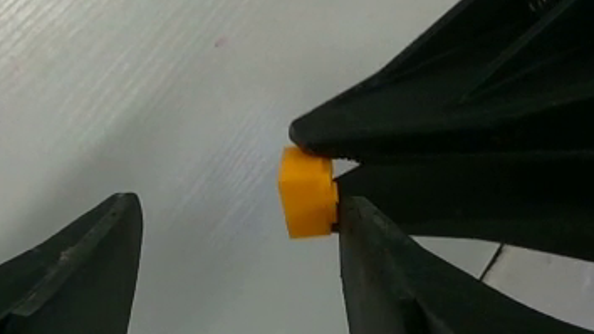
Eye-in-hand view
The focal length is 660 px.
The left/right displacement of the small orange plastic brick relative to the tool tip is 0.6 in to the right.
